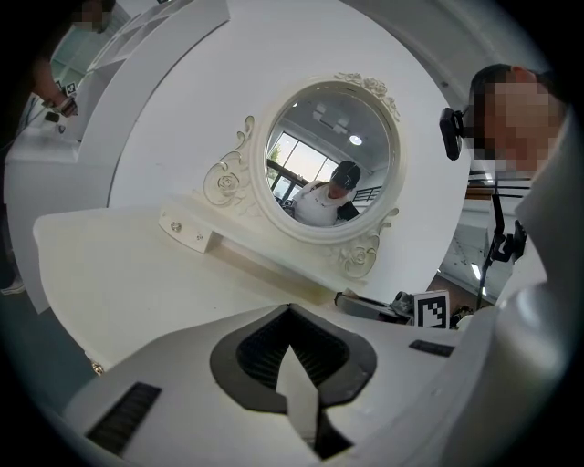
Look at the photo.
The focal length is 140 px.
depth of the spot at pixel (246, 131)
Approximately 0.365 meters
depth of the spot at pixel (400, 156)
Approximately 0.402 meters
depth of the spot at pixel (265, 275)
Approximately 0.411 meters
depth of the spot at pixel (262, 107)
Approximately 0.350 meters
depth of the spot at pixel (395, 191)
Approximately 0.431 meters
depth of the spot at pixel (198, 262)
Approximately 0.290 meters
